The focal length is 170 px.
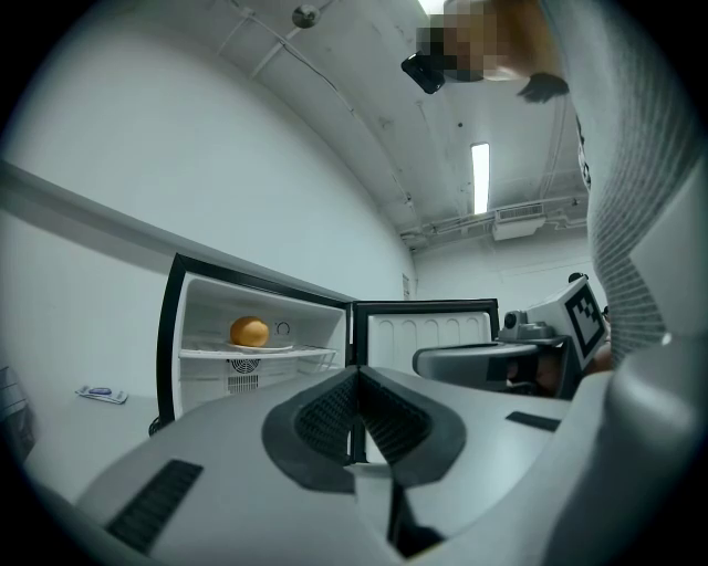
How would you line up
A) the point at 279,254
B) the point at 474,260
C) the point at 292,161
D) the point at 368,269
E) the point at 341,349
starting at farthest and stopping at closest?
the point at 474,260
the point at 368,269
the point at 292,161
the point at 279,254
the point at 341,349

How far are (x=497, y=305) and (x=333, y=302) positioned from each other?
46.2 cm

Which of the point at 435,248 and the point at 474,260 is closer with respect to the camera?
the point at 474,260

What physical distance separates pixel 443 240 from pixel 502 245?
1.223 meters

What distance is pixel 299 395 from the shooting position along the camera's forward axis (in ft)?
0.240

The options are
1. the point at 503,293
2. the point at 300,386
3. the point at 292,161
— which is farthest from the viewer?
the point at 503,293

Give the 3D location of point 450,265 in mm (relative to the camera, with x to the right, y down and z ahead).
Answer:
(1982, -352, 3123)

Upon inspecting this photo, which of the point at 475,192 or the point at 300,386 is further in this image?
the point at 475,192

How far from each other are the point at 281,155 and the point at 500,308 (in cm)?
375.9

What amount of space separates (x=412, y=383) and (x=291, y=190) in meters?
1.420

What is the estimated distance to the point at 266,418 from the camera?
0.170ft

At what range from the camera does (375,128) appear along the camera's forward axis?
155.6 cm

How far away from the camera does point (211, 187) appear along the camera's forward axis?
679 millimetres

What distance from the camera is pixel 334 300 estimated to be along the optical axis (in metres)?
0.445

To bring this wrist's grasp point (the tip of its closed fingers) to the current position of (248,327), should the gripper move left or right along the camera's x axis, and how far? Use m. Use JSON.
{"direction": "left", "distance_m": 0.203}

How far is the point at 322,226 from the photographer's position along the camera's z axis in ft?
4.575

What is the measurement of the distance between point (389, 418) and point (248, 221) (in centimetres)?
110.8

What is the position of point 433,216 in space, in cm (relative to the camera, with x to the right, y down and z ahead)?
(149.0, -126.0, 284.2)

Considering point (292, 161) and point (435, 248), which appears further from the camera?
point (435, 248)

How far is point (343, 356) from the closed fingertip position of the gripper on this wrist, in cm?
35.3

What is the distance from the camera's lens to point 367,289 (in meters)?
1.851

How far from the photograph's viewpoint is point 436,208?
2659 millimetres

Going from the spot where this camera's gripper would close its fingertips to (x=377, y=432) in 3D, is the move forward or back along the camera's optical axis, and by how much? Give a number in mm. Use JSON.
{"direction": "back", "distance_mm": 28}

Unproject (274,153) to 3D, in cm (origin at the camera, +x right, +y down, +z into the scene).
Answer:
(-61.5, -102.0, 104.2)

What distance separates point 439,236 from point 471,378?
366.8 cm

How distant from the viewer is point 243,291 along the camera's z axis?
0.824 feet

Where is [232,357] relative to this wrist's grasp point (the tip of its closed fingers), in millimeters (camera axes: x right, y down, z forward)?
(-219, 78, 131)
